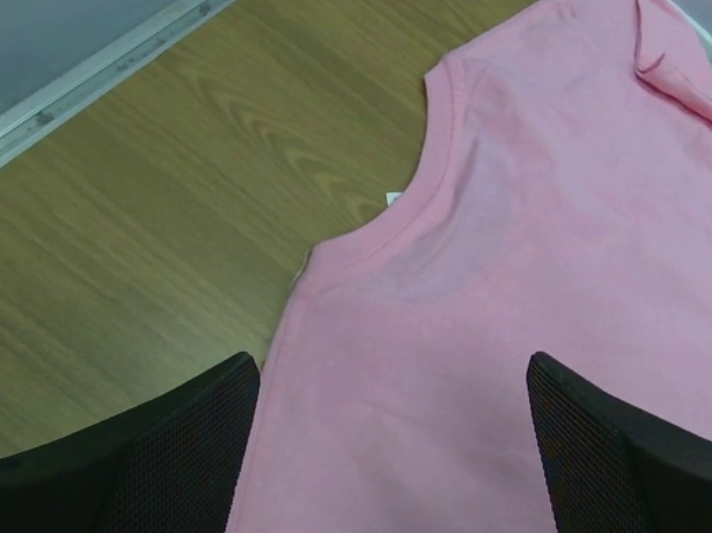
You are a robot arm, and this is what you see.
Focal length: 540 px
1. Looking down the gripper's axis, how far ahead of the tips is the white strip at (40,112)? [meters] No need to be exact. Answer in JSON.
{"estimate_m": 0.17}
